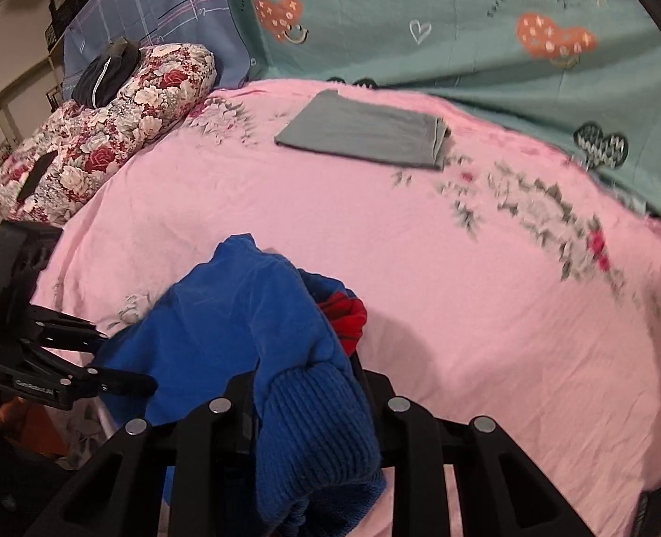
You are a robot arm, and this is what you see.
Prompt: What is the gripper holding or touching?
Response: It is holding a blue garment with a ribbed edge and a bit of red showing.

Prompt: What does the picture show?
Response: Black robotic grippers handle a blue garment over a bed with a pink floral sheet, with a folded grey cloth lying further back.

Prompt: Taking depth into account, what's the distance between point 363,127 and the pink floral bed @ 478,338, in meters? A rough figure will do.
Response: Approx. 0.36 m.

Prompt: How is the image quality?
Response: Fairly clear, slightly soft, with indoor lighting.

